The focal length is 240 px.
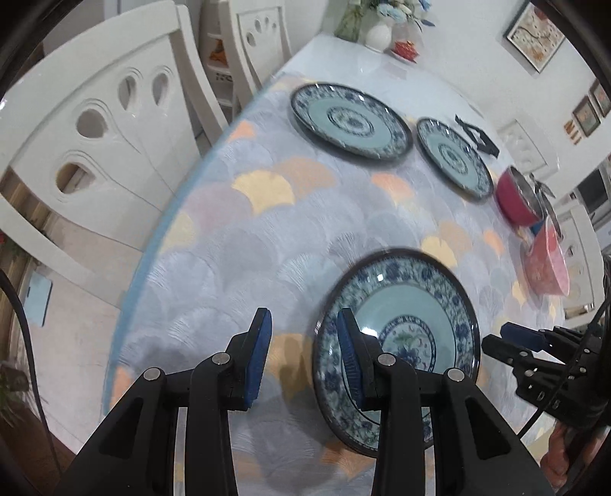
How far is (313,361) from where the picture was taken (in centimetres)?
13.3

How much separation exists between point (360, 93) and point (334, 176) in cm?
20.1

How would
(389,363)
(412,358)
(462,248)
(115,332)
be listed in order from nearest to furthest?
(389,363), (115,332), (412,358), (462,248)

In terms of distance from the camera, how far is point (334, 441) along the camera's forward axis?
129 millimetres

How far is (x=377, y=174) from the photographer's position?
0.793 feet

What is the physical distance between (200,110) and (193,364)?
0.39 m

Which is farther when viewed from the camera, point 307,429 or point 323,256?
point 323,256

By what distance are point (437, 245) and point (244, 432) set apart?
0.25 m

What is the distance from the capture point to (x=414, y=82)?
1.641 feet

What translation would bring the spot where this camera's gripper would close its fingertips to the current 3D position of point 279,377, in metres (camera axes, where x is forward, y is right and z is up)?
(0.012, -0.015, -0.049)

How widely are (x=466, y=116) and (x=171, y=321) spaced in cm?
88.5

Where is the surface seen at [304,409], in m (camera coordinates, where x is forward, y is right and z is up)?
(0.136, 0.002, -0.108)

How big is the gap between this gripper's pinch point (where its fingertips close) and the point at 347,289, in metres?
0.04

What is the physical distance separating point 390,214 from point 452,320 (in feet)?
0.40

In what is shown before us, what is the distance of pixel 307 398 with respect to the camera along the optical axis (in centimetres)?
14.0

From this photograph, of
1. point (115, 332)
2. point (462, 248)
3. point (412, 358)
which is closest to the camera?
point (115, 332)

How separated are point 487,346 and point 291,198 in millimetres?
222

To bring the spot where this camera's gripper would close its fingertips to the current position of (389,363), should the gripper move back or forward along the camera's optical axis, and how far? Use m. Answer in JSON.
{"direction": "back", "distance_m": 0.059}

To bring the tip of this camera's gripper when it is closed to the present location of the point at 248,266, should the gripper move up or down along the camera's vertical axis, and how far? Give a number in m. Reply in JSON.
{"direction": "up", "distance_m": 0.026}

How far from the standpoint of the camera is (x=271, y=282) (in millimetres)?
169

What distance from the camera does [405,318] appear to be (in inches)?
6.63

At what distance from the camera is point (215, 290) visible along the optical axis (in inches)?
6.15

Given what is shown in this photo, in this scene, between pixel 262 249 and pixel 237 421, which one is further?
pixel 262 249

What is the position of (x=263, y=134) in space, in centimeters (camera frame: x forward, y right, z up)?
(22.4, -4.1, 12.8)

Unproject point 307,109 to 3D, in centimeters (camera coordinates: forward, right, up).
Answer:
(26.0, 0.6, 18.7)

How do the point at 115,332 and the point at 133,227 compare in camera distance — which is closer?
the point at 115,332

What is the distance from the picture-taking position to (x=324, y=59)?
41.1cm
